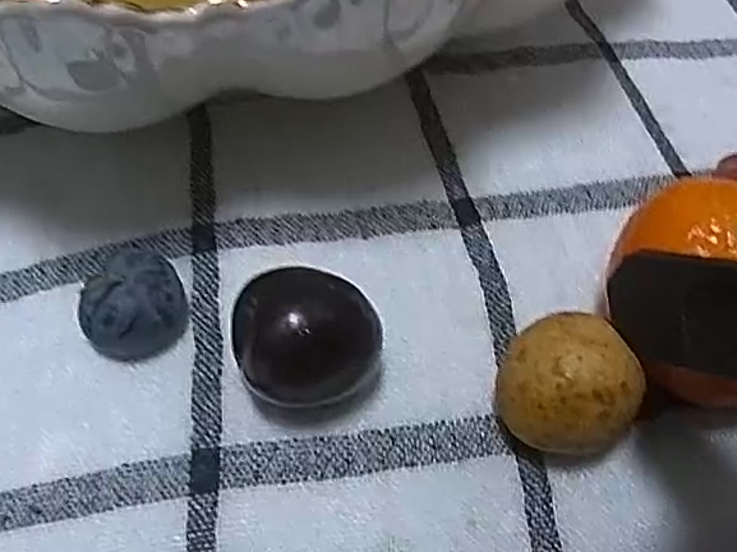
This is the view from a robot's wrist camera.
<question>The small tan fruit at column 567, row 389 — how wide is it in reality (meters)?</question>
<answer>0.025 meters.</answer>
